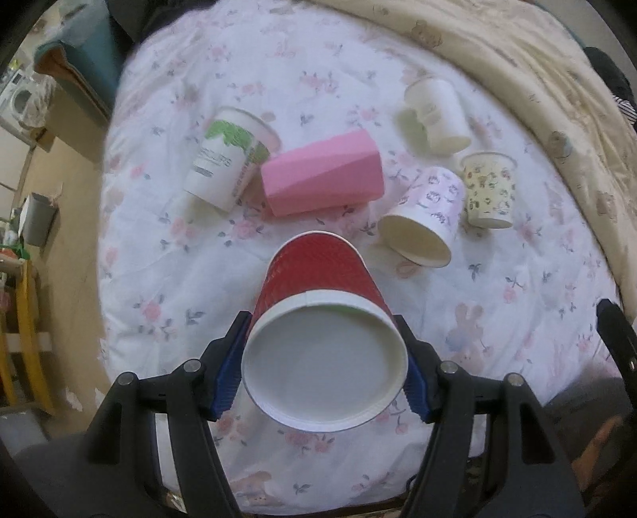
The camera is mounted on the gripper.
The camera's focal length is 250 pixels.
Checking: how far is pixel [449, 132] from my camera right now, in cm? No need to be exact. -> 21 centimetres
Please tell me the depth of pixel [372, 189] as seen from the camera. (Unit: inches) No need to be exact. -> 8 inches
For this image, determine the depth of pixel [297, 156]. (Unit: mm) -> 186 millimetres
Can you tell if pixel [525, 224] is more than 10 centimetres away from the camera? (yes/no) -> Yes
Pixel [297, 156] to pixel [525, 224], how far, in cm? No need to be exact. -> 29 centimetres
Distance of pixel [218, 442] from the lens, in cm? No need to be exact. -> 17 centimetres
